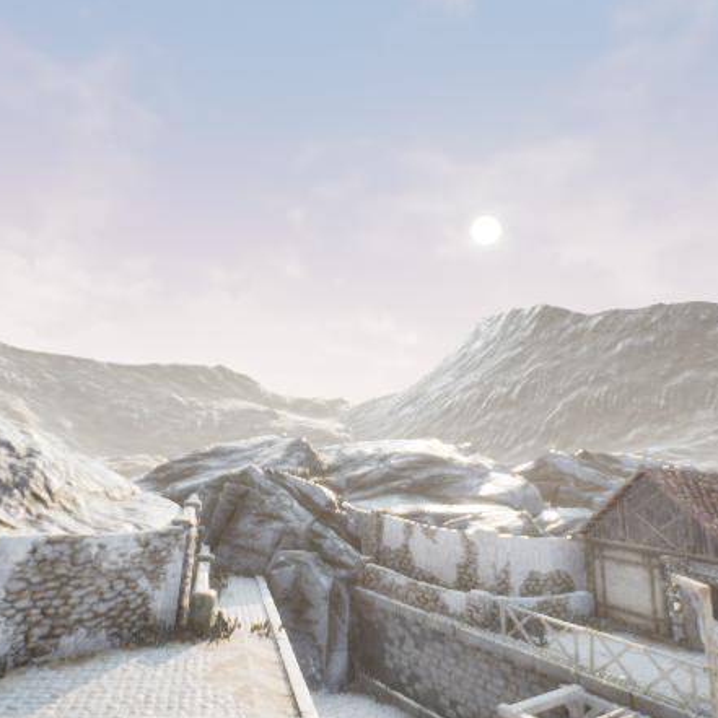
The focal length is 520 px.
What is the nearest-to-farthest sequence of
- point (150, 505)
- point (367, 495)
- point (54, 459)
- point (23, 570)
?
point (23, 570) < point (54, 459) < point (150, 505) < point (367, 495)

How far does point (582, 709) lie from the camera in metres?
16.1

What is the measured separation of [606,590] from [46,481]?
75.0 feet

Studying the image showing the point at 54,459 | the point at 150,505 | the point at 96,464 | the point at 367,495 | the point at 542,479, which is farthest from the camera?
the point at 542,479

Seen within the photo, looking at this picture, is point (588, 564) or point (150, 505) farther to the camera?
point (150, 505)

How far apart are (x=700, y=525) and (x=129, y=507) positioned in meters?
22.9

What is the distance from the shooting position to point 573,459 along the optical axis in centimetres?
4248

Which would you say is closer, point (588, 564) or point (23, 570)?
point (23, 570)

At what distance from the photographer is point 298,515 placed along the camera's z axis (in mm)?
26175

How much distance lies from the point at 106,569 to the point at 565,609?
17.0 meters

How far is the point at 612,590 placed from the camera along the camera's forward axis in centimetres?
2239

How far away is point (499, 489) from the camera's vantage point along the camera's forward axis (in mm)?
36077

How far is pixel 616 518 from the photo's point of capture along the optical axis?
73.3ft

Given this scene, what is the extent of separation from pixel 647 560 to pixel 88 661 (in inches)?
762

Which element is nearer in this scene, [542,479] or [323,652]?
[323,652]

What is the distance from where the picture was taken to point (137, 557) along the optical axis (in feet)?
50.9

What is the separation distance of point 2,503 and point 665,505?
79.4 feet

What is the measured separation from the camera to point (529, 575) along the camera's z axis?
2202cm

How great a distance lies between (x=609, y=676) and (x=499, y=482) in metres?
21.0

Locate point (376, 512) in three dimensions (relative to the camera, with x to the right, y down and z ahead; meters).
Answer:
(0.66, 7.14, 25.73)

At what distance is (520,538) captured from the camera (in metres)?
22.1

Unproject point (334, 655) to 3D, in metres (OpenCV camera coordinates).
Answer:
(-1.17, 11.89, 22.47)

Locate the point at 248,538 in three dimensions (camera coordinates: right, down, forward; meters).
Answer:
(-5.50, 8.56, 25.76)
